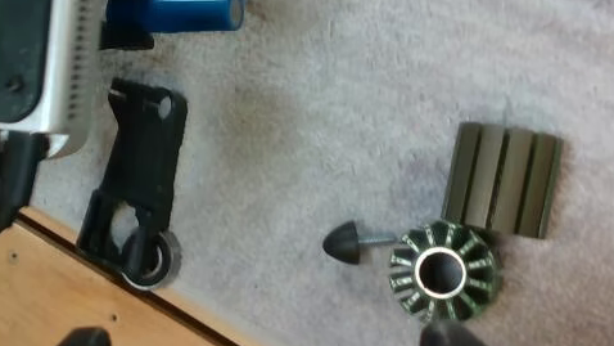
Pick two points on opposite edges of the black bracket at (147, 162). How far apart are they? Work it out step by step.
True size ≈ 9.7 cm
Edges: (123, 278), (164, 87)
Size in pixels = √((164 − 123)² + (278 − 87)²) = 195 px
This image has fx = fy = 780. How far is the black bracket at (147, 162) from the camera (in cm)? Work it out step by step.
Depth = focal length × true size / size in pixels = 780 × 9.7 / 195 = 38.8 cm
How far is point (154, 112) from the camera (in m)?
0.39
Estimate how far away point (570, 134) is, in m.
0.32
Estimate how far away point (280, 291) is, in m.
0.36
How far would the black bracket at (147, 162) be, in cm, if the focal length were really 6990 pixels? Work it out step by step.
Depth = focal length × true size / size in pixels = 6990 × 9.7 / 195 = 347.7 cm
